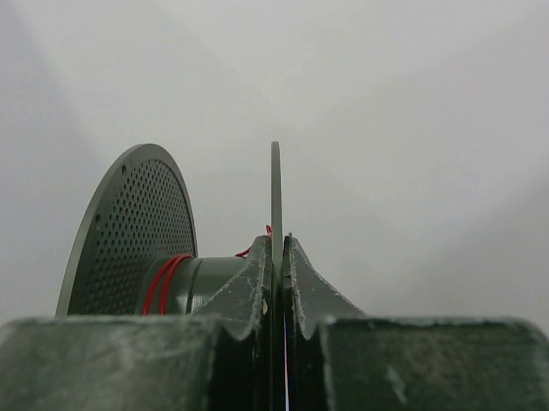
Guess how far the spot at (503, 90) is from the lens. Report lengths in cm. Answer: 40.5 cm
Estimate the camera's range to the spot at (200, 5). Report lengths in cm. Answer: 46.6 cm
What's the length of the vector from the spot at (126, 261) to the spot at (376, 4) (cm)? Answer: 39.5 cm
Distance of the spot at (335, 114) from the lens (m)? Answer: 0.457 m
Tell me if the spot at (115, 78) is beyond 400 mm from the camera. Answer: yep
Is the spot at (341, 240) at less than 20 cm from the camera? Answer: nope
